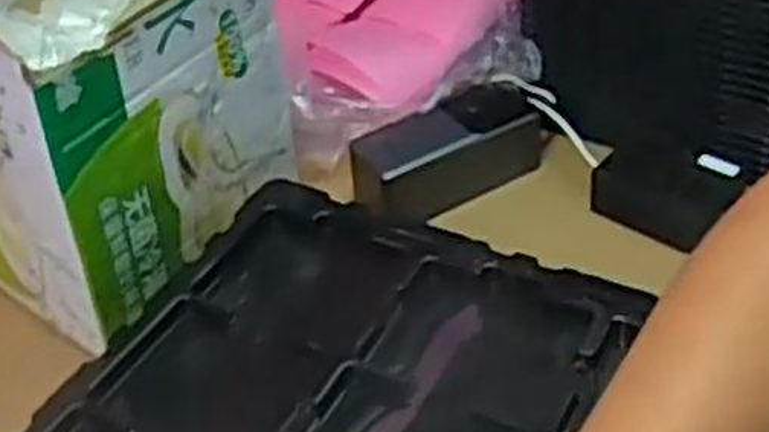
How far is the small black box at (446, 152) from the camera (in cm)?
75.9
